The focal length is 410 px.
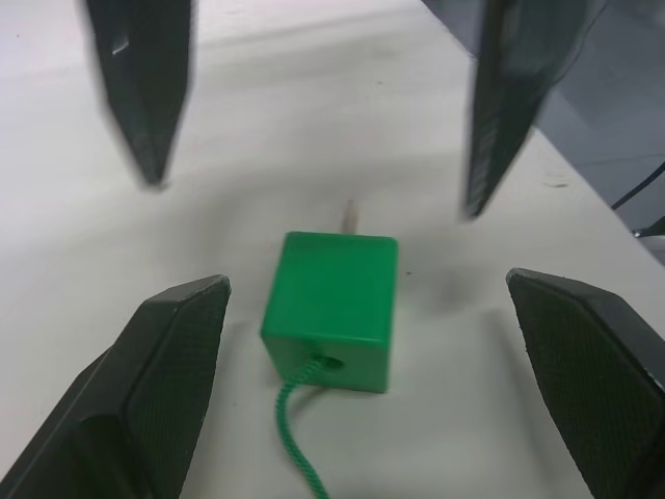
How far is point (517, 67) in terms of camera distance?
2.72 inches

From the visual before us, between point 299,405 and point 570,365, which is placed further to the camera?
point 299,405

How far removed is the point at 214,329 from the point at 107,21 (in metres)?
0.062

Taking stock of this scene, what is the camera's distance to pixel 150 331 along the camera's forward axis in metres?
0.067

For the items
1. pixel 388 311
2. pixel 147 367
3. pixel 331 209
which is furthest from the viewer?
pixel 331 209

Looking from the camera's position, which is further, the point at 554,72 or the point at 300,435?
the point at 300,435

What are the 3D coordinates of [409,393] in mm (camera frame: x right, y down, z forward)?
(20, 36, 102)

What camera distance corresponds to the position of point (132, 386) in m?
0.058

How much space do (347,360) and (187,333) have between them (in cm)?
3.5

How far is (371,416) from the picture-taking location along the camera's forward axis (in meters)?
0.099

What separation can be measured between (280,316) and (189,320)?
2.0 cm

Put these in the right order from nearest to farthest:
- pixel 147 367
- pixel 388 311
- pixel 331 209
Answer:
pixel 147 367, pixel 388 311, pixel 331 209

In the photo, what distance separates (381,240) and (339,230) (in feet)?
0.131

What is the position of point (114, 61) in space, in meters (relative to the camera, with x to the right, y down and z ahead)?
(-0.041, -0.036, 0.078)

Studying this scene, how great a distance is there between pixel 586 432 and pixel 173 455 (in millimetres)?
70

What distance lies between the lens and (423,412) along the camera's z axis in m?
0.099

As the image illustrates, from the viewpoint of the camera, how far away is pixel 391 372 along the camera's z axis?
0.345 ft

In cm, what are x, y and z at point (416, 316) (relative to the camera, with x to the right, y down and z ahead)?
(2.4, 1.9, 11.4)

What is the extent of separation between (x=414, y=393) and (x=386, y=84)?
15.1cm

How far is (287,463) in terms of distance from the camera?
92mm

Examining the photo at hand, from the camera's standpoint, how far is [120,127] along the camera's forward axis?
3.52 inches

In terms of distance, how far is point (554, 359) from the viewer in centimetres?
7.8

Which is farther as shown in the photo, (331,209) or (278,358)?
(331,209)
